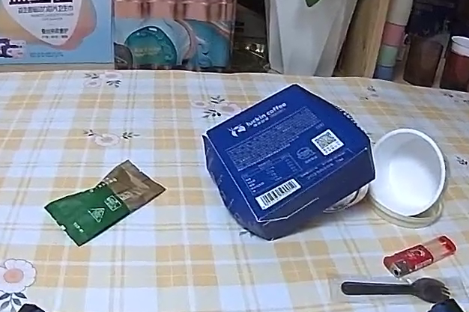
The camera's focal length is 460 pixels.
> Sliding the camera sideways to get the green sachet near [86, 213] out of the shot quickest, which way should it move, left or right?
Right
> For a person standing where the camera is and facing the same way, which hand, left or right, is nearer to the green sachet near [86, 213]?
Left
